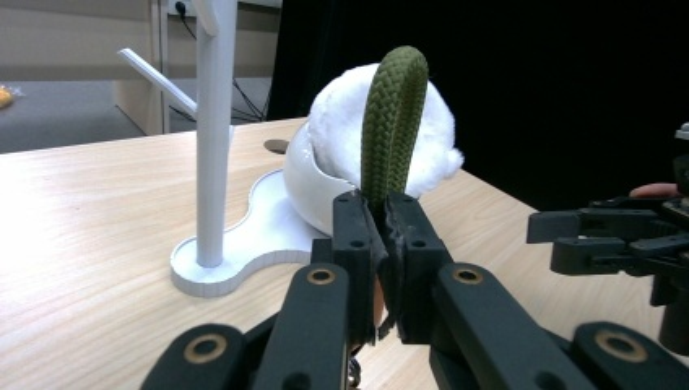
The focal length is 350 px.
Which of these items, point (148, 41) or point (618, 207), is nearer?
point (618, 207)

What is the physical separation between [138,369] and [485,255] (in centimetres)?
34.2

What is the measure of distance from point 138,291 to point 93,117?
6.205 feet

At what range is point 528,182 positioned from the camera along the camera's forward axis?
3.146 ft

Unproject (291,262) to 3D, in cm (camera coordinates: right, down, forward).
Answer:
(-4.6, 6.2, 31.9)

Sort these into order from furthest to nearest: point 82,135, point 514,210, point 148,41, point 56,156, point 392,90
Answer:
point 82,135 → point 148,41 → point 514,210 → point 56,156 → point 392,90

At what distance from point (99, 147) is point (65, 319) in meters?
0.248

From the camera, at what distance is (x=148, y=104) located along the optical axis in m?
1.591

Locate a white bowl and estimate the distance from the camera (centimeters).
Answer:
(314, 190), 29.3 centimeters

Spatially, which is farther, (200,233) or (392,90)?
(200,233)

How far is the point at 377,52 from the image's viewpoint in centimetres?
121.9

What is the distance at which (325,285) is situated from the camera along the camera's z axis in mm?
68

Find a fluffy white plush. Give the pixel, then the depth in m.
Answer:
(345,122), 0.292 m

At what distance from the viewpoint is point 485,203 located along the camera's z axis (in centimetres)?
50.3

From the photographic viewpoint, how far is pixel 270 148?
19.77 inches

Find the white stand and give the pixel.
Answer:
[213, 138]

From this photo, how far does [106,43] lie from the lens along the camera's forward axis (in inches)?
50.99

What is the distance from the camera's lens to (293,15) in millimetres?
1330

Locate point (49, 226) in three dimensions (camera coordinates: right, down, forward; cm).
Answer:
(-24.4, 2.7, 29.0)

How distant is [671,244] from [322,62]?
1252 mm
